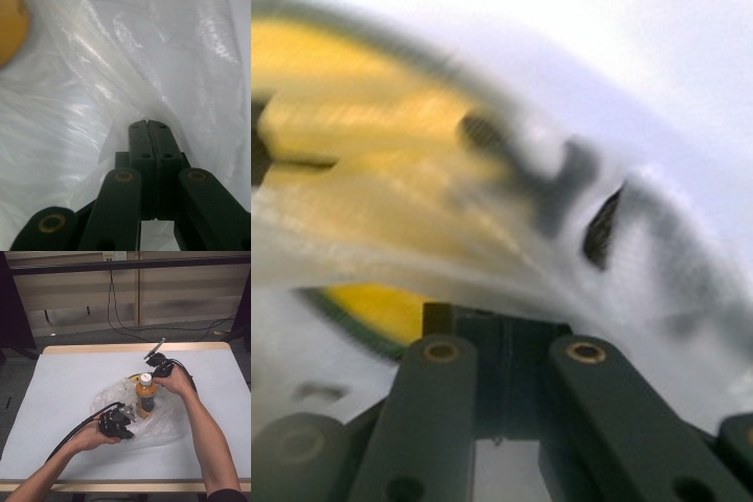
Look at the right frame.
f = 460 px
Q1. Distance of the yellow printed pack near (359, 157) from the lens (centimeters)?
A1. 13.4 centimetres.

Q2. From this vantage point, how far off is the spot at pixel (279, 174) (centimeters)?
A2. 13.2 centimetres.

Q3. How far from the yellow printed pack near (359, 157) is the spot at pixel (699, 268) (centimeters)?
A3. 10.5 centimetres.

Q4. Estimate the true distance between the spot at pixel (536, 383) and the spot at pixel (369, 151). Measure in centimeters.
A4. 8.9 centimetres.

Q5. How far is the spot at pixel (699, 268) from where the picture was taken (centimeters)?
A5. 13.7 centimetres.

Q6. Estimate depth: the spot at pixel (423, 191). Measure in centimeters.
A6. 13.2 centimetres.

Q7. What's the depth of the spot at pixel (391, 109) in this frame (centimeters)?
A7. 13.8 centimetres.

